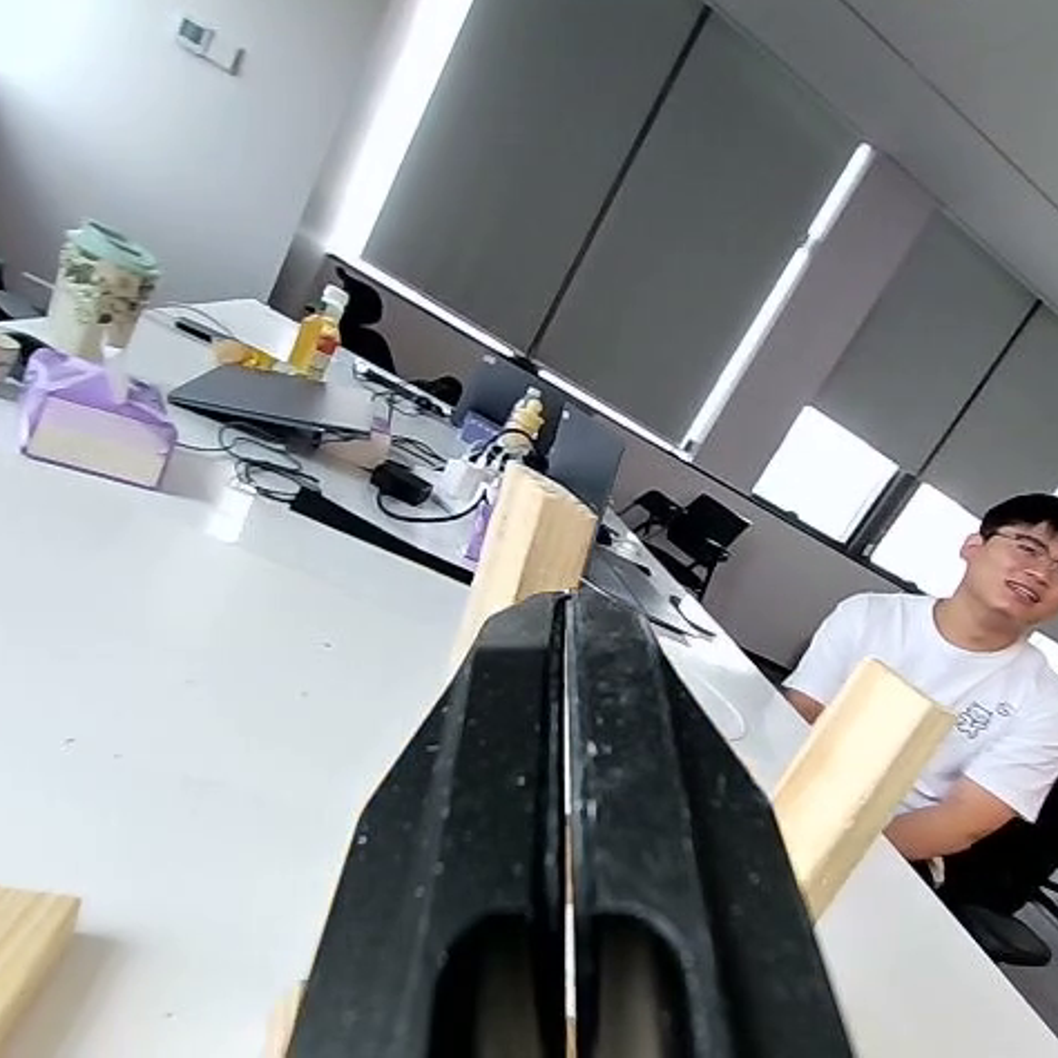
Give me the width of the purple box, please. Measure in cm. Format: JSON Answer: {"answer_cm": 7.7}
